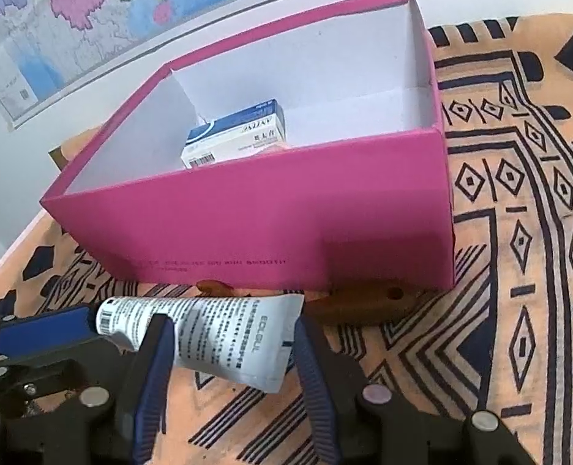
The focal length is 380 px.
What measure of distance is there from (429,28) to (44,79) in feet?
1.988

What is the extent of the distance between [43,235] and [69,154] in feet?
0.643

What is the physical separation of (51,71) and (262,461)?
2.123 feet

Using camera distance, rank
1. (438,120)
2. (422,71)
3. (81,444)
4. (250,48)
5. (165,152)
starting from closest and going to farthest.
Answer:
(81,444) < (438,120) < (422,71) < (250,48) < (165,152)

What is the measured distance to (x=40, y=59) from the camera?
48.9cm

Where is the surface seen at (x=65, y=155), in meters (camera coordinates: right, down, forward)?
(-0.398, -0.143, 0.590)

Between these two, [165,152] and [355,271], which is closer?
[355,271]

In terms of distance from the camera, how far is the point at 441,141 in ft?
0.437

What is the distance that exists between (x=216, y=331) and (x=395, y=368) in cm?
10.1

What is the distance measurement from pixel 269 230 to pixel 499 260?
5.29 inches

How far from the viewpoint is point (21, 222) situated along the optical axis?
971mm

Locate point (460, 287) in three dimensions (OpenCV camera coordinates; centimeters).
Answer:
(10.0, 3.1, 19.8)

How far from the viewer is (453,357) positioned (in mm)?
170

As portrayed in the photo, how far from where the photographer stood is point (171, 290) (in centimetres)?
28.7

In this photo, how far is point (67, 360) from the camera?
11.9 centimetres

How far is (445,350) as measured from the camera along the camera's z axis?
174 mm

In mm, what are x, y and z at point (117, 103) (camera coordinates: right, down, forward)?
(-261, -206, 525)

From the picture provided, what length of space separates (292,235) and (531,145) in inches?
8.44

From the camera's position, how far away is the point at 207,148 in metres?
0.371

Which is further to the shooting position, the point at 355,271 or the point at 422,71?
the point at 422,71

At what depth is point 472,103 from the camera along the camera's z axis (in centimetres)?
32.0

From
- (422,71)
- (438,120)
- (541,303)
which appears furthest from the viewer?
(422,71)

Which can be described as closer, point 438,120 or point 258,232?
point 438,120
